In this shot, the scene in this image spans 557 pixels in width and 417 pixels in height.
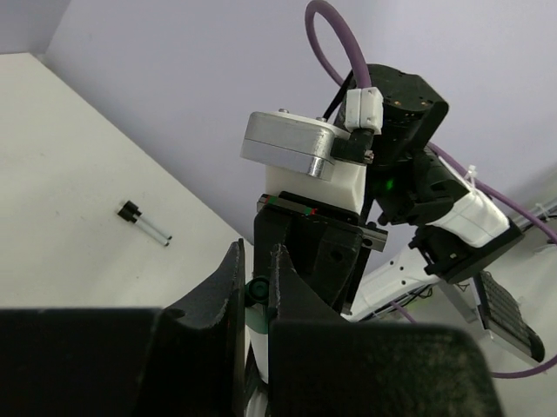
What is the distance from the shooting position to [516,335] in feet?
2.567

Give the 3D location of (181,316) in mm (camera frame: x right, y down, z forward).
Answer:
(-20, 22, 70)

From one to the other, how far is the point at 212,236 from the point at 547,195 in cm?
76.0

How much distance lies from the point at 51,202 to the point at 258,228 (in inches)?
18.28

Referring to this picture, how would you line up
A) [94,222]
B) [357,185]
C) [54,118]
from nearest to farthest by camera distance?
[357,185] < [94,222] < [54,118]

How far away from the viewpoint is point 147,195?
687mm

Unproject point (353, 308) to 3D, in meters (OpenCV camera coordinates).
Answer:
(0.126, 0.162, 0.561)

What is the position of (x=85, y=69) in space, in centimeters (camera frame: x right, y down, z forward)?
(-42.0, -30.9, 73.9)

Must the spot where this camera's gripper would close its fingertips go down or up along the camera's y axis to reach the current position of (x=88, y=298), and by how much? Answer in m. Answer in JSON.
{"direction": "down", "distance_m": 0.104}

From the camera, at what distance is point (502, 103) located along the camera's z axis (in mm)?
696

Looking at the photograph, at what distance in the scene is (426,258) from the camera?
1.653ft

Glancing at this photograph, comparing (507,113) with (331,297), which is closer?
(331,297)

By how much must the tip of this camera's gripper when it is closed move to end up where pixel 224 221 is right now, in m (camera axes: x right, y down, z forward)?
(-0.123, 0.008, 0.681)

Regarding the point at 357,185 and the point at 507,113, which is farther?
the point at 507,113

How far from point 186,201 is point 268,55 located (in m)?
0.359

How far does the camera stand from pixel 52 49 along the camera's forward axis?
728mm

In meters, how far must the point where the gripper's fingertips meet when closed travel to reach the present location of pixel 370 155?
0.065

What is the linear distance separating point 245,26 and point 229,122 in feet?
0.641

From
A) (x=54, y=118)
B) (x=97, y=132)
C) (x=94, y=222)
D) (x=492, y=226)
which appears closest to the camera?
(x=492, y=226)

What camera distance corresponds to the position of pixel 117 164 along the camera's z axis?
26.70 inches

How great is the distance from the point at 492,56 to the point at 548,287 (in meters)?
0.705

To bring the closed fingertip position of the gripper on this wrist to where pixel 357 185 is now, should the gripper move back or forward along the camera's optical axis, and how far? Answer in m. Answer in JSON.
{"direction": "forward", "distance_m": 0.039}

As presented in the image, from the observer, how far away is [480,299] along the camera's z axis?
0.698 m

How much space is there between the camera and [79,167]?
602mm

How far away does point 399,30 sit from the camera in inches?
25.64

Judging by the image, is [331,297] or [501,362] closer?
[331,297]

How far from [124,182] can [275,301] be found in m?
0.653
